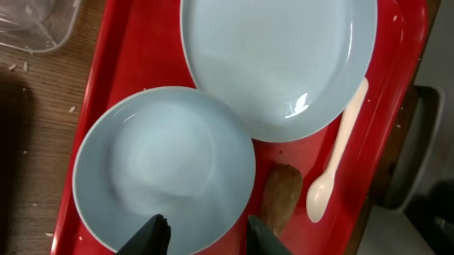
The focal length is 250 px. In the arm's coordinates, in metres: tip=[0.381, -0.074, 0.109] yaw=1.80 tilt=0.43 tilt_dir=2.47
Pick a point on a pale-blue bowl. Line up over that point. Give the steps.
Pale-blue bowl: at (153, 169)
Where the gripper would land: (158, 155)
Offset right in the picture ≈ -0.004 m
Offset up in the picture ≈ -0.011 m
Picture right, in the arm's axes = (cos(yaw), sin(yaw)) = (cos(1.80), sin(1.80)) = (-0.227, 0.974)
Picture up, in the arm's axes = (-sin(yaw), cos(yaw)) = (-0.974, -0.227)
Move = offset right · picture right + offset up · picture up = -0.004 · (-0.227, 0.974) + (-0.011) · (-0.974, -0.227) = (0.012, -0.001) m
Goal = tip + move = (0.381, -0.074) + (0.012, -0.001) = (0.393, -0.075) m
Length of the move = √(0.012² + (-0.001)²) = 0.012 m
Lined up before moving (within 0.02 m)? 0.012 < 0.02, so yes
